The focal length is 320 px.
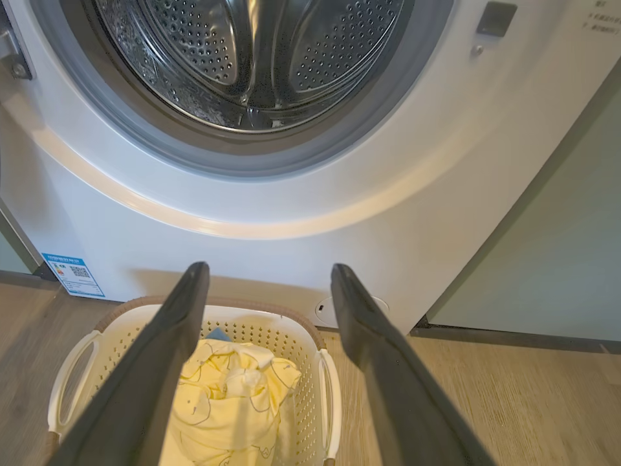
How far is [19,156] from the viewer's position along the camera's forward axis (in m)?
0.300

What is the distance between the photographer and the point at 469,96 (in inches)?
10.91

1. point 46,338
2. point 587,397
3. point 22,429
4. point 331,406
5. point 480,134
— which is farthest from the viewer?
point 587,397

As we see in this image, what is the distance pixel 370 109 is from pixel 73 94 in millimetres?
280

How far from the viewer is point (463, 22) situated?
23.9 cm

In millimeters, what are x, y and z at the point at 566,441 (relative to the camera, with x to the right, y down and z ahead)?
(391, 319, 517)

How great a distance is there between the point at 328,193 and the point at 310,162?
0.148 ft

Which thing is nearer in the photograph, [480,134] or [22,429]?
[480,134]

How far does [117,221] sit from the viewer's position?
1.220 feet

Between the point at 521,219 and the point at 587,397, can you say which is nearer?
the point at 521,219

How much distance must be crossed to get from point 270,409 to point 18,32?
17.80 inches

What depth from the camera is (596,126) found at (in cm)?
28.3

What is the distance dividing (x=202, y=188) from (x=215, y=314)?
0.180 meters

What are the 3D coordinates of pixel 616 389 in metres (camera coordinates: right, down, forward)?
(0.536, 0.274, 0.595)

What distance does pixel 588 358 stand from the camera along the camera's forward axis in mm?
632

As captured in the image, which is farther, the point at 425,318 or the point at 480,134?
the point at 425,318

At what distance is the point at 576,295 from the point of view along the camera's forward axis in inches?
18.18

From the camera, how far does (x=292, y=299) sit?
1.601ft

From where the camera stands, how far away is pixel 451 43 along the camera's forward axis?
250mm

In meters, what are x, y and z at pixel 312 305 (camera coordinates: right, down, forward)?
(0.002, 0.113, 0.498)

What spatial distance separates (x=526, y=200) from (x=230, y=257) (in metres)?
0.338

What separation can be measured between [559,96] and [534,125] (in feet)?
0.087

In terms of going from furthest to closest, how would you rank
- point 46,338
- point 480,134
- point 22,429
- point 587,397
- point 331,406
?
point 587,397, point 46,338, point 22,429, point 331,406, point 480,134
